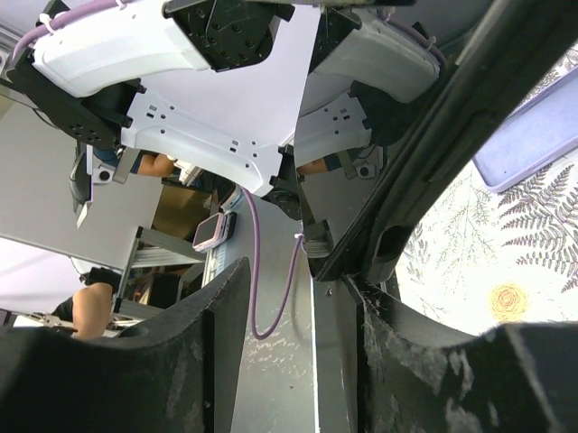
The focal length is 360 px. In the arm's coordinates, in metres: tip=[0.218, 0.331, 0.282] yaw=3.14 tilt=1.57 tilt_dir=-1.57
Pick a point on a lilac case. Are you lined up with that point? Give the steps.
Lilac case: pixel (538, 133)
Going straight down, the gripper lands at: (548, 378)
Error right in the picture ≈ 0.092 m, after correcting for the viewing angle (in raw pixels, the point is left of the landing spot)
Error up in the picture ≈ 0.215 m
Picture right, in the arm's axes = (cos(yaw), sin(yaw)) = (cos(3.14), sin(3.14)) = (-1.000, 0.002)
Picture up, in the arm's axes = (-sin(yaw), cos(yaw)) = (-0.002, -1.000)
Move = error right × picture right + error up × picture up = 0.092 × (-1.000, 0.002) + 0.215 × (-0.002, -1.000) = (-0.092, -0.215) m
New position = tip + move = (0.218, 0.331) + (-0.092, -0.215) = (0.126, 0.116) m
Length of the move = √((-0.092)² + (-0.215)²) = 0.234 m
Lined up (within 0.02 m)? 0.234 ≥ 0.02, so no
